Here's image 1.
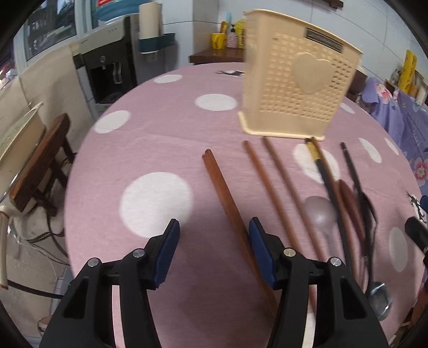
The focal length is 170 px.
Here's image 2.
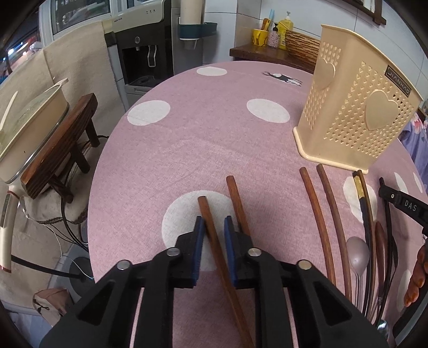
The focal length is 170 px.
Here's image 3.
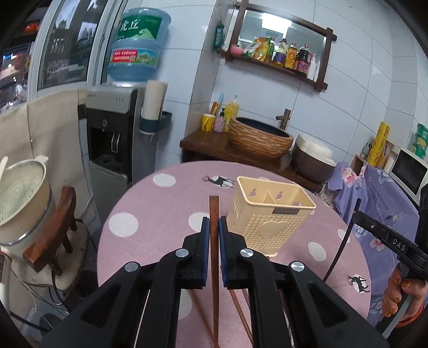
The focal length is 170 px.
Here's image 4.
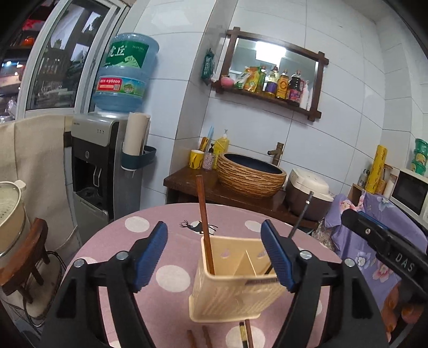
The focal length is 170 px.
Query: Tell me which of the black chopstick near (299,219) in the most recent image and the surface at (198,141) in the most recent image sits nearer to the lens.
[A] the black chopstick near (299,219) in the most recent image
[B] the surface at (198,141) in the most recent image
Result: [A]
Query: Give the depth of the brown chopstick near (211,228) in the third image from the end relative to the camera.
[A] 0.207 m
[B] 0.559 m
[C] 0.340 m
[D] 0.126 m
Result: [D]
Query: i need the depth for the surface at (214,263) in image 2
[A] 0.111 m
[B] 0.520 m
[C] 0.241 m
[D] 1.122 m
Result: [A]
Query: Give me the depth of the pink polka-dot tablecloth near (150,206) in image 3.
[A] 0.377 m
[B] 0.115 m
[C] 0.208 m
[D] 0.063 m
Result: [A]
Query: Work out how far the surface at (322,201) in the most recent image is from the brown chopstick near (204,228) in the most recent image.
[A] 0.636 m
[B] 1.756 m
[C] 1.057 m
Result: [A]
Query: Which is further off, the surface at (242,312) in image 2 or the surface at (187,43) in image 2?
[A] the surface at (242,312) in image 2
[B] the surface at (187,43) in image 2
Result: [B]
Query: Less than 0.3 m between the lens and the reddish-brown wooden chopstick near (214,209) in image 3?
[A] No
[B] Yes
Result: [B]
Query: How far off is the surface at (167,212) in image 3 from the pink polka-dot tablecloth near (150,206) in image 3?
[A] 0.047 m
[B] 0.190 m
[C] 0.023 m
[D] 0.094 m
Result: [A]
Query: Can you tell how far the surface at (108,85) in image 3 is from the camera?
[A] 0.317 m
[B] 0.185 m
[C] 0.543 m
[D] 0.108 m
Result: [C]
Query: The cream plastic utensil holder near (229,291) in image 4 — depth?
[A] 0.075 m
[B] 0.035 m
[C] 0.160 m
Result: [C]
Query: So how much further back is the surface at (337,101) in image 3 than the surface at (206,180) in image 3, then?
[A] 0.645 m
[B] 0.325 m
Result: [B]
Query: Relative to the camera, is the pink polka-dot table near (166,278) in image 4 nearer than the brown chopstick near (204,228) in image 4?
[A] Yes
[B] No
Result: [B]
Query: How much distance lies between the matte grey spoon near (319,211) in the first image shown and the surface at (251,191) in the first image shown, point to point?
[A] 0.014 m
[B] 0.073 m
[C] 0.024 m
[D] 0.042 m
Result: [B]
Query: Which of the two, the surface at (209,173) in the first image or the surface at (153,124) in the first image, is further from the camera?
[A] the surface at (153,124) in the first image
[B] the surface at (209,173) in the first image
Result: [A]
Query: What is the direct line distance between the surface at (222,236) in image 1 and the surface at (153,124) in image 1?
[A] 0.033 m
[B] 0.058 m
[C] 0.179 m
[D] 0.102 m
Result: [C]
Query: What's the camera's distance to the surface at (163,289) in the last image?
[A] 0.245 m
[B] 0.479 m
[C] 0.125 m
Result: [A]
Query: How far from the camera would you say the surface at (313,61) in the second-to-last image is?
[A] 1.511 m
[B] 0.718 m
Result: [B]
